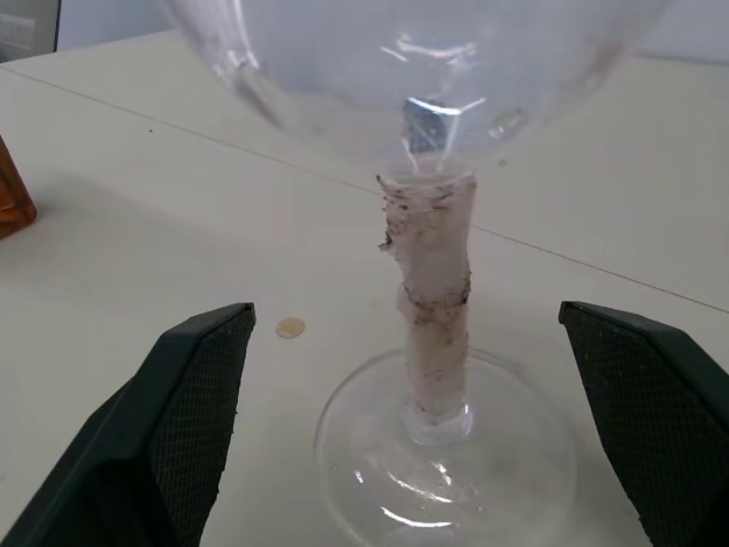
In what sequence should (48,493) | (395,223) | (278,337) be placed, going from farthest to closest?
(278,337) → (395,223) → (48,493)

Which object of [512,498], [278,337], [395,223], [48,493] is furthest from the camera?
[278,337]

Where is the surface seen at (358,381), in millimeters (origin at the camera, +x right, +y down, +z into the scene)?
(-2, 34, 143)

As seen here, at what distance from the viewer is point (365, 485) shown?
0.383 feet

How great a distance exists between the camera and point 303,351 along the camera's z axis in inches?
6.09

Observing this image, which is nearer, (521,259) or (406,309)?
(406,309)

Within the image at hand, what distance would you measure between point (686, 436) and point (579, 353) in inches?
1.26

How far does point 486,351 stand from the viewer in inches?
5.70

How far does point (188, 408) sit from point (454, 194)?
2.10 inches

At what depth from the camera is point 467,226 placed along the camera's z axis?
0.276ft

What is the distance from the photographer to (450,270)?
0.088 m

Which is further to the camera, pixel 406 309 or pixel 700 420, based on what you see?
pixel 406 309

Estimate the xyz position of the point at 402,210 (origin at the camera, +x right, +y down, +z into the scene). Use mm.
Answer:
(7, -11, 79)

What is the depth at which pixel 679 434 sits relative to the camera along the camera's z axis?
0.212ft

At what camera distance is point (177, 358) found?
0.224 ft

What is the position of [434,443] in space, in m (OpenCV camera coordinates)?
(0.019, 0.047, 0.125)

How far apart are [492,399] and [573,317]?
0.047 metres

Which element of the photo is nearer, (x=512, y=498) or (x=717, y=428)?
(x=717, y=428)

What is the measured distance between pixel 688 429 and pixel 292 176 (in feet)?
0.759

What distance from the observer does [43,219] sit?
0.238m

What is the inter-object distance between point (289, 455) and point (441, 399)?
4.3 cm

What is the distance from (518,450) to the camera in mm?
122
